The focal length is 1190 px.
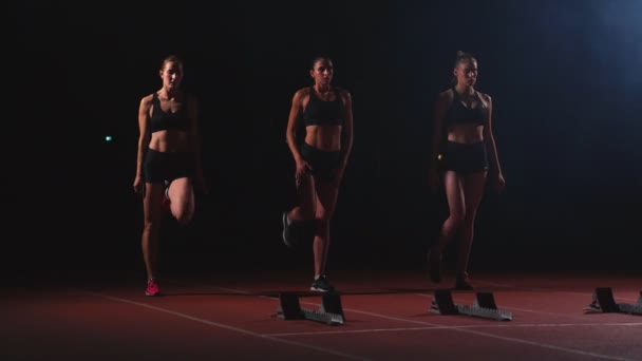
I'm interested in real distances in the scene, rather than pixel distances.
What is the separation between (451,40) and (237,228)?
485 cm

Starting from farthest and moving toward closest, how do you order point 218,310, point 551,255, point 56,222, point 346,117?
point 56,222
point 551,255
point 346,117
point 218,310

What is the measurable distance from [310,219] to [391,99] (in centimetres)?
945

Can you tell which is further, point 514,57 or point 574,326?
point 514,57

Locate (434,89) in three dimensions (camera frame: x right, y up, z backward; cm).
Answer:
(177, 143, -1859)

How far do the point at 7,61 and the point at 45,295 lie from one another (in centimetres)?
1167

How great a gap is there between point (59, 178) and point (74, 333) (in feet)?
49.9

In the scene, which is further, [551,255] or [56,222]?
[56,222]

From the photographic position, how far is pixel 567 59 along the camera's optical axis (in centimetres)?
1731

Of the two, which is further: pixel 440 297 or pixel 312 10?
pixel 312 10

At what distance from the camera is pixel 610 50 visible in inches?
675

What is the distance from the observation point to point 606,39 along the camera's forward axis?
1694 centimetres

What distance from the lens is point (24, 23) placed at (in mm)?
18828

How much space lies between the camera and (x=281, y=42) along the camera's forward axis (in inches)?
719

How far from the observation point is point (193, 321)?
7.39 m

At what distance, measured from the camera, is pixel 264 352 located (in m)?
6.00

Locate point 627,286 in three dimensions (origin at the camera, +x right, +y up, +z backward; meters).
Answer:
(2.69, -0.93, -10.44)

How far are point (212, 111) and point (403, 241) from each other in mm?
5065

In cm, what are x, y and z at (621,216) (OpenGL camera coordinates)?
(482, -58, -1909)

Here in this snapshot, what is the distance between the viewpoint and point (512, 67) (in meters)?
17.4

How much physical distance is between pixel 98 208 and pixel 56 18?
398 centimetres

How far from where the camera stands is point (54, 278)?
1103 cm

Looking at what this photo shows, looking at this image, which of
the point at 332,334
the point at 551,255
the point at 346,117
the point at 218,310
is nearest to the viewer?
the point at 332,334
